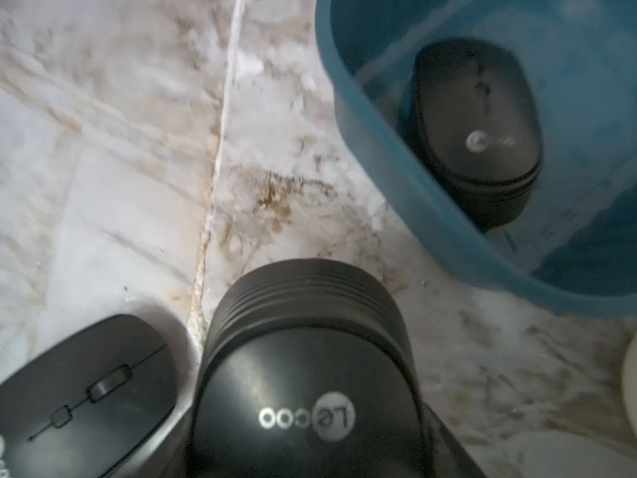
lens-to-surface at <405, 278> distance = 6.6 in
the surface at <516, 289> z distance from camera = 4.1 in
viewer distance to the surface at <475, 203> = 5.9 in
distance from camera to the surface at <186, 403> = 6.2 in
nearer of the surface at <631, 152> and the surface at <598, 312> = the surface at <598, 312>
